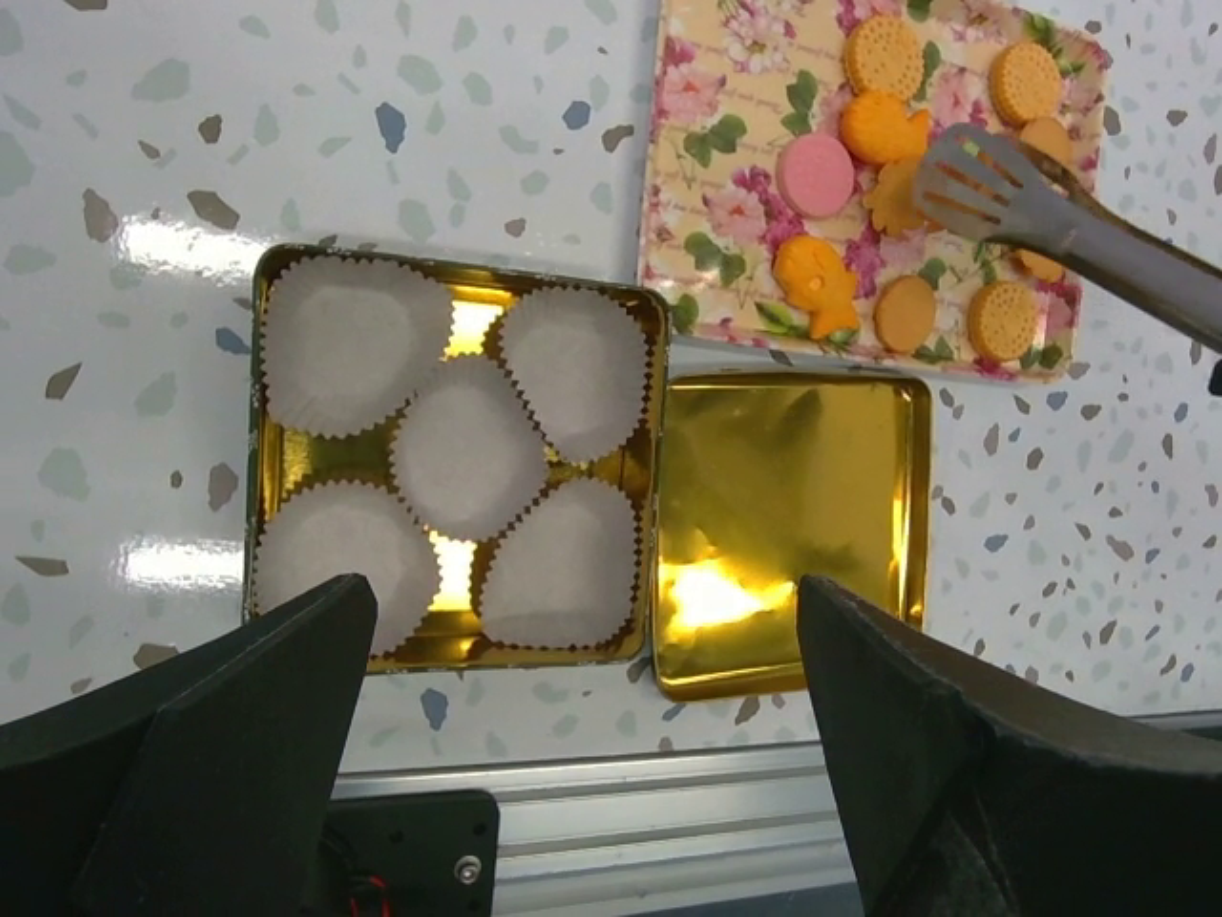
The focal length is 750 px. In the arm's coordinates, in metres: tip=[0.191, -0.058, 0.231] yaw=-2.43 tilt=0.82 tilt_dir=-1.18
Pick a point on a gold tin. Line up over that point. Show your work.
Gold tin: pixel (795, 472)
Where the gripper would land: (462, 486)
Error right in the image ≈ 0.188 m
Error up in the image ≈ -0.001 m
Image right, in the arm's axes = (cos(yaw), sin(yaw)) = (cos(-2.43), sin(-2.43)) = (-0.757, -0.653)
Image up, in the arm's axes = (-sin(yaw), cos(yaw)) = (0.653, -0.757)
Move = error right × image right + error up × image up = 0.188 × (-0.757, -0.653) + (-0.001) × (0.653, -0.757) = (-0.143, -0.122) m
New position = tip + move = (0.191, -0.058) + (-0.143, -0.122) = (0.048, -0.180) m
Length of the move = √((-0.143)² + (-0.122)²) = 0.188 m
Lined up before the move (within 0.02 m)? 0.188 ≥ 0.02, so no
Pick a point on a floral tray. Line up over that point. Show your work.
Floral tray: pixel (749, 77)
Where the gripper would land: (462, 486)
Error right in the image ≈ 0.152 m
Error up in the image ≈ 0.208 m
Image right, in the arm's axes = (cos(yaw), sin(yaw)) = (cos(-2.43), sin(-2.43)) = (-0.757, -0.653)
Image up, in the arm's axes = (-sin(yaw), cos(yaw)) = (0.653, -0.757)
Move = error right × image right + error up × image up = 0.152 × (-0.757, -0.653) + 0.208 × (0.653, -0.757) = (0.021, -0.257) m
New position = tip + move = (0.191, -0.058) + (0.021, -0.257) = (0.212, -0.315) m
Length of the move = √(0.021² + (-0.257)²) = 0.258 m
Lined up before the move (within 0.02 m)? 0.258 ≥ 0.02, so no
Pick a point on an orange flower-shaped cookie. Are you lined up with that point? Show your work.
Orange flower-shaped cookie: pixel (812, 276)
Where the gripper would land: (462, 486)
Error right in the image ≈ 0.184 m
Error up in the image ≈ 0.105 m
Image right, in the arm's axes = (cos(yaw), sin(yaw)) = (cos(-2.43), sin(-2.43)) = (-0.757, -0.653)
Image up, in the arm's axes = (-sin(yaw), cos(yaw)) = (0.653, -0.757)
Move = error right × image right + error up × image up = 0.184 × (-0.757, -0.653) + 0.105 × (0.653, -0.757) = (-0.071, -0.200) m
New position = tip + move = (0.191, -0.058) + (-0.071, -0.200) = (0.120, -0.258) m
Length of the move = √((-0.071)² + (-0.200)²) = 0.212 m
Lined up (within 0.02 m)? 0.212 ≥ 0.02, so no
